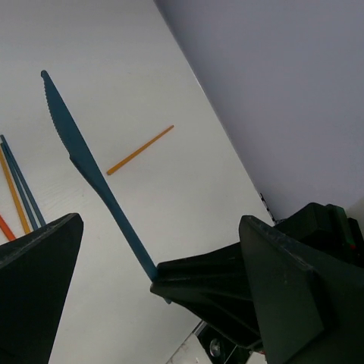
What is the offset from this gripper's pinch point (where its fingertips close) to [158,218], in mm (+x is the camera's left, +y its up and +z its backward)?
(30, -45, -367)

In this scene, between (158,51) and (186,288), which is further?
(158,51)

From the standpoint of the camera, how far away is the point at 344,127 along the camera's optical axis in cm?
59.5

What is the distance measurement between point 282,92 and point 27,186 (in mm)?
527

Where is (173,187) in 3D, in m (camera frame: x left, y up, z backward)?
(0.015, -0.011, -0.557)

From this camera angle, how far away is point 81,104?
482 millimetres

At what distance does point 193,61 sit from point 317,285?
2.414 ft

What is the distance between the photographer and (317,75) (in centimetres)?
58.5

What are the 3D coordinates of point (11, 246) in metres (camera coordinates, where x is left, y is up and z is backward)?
(0.057, -0.022, -0.096)

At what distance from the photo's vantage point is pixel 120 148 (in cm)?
50.7

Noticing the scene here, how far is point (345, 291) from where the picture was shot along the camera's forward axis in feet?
0.200

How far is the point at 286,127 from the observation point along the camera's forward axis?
2.185 feet

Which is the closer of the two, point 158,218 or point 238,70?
point 158,218

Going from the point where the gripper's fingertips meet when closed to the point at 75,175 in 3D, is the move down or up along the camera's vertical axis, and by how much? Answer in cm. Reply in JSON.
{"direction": "up", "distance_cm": 2.9}

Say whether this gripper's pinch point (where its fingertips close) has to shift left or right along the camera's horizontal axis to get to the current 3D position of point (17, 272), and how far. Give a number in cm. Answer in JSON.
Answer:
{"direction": "left", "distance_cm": 3.9}

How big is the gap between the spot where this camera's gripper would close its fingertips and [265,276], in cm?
5.9

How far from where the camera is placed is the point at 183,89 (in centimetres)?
65.4

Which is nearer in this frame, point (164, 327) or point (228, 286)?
point (228, 286)

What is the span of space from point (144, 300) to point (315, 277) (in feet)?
1.393

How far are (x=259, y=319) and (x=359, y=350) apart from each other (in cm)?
6.2

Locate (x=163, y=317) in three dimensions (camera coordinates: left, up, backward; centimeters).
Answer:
(3.0, -21.7, -46.8)

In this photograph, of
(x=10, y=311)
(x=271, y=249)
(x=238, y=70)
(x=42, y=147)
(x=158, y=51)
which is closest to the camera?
(x=10, y=311)

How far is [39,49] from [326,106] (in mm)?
535

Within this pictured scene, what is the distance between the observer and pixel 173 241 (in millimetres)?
522

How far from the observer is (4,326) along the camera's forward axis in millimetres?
80

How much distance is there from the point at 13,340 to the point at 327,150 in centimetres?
66.3

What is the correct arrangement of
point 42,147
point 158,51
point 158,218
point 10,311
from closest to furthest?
point 10,311, point 42,147, point 158,218, point 158,51
